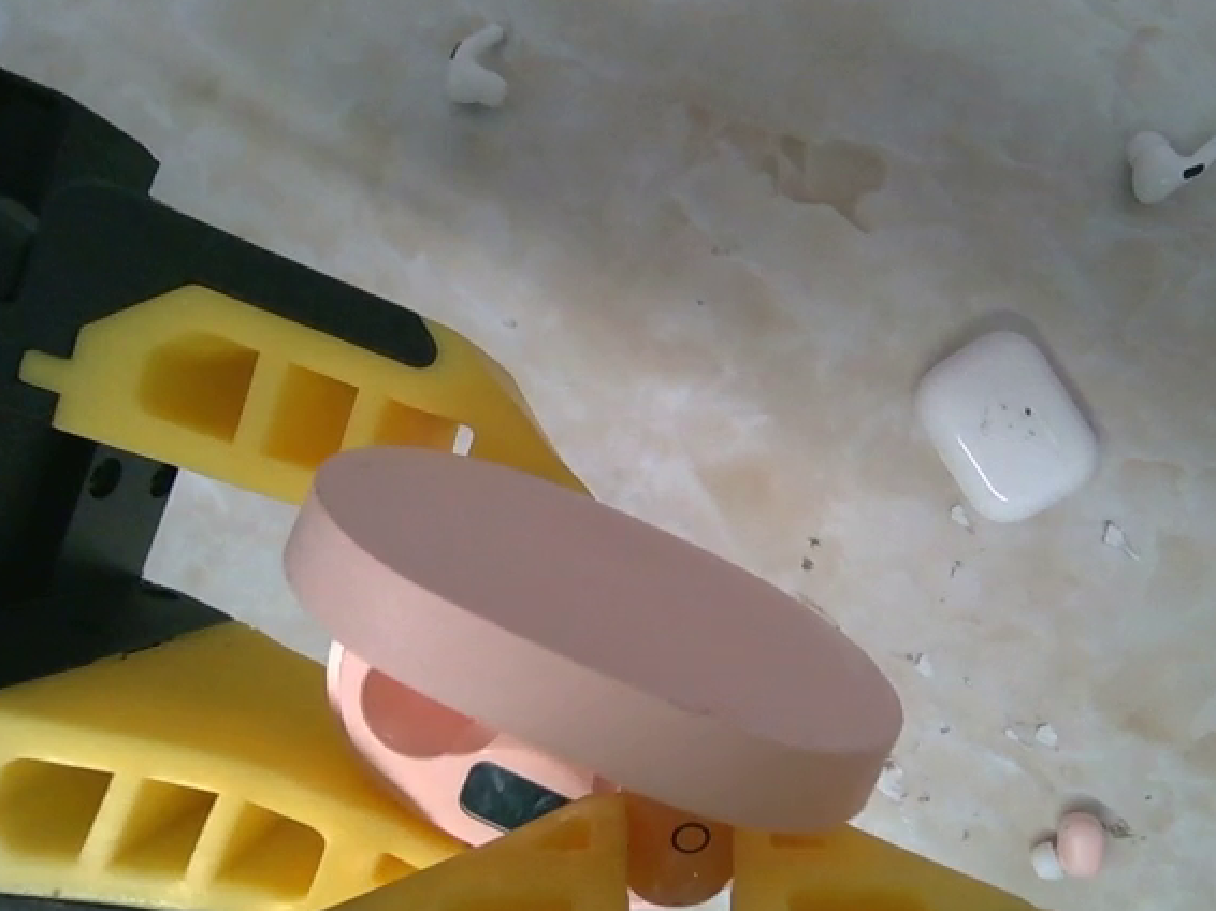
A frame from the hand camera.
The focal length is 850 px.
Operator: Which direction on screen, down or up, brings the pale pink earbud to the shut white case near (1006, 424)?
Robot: up
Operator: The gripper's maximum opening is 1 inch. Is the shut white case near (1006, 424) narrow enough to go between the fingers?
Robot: No.
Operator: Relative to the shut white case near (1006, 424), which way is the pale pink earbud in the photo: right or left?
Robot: left
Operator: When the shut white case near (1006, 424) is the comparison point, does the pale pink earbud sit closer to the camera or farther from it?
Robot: closer
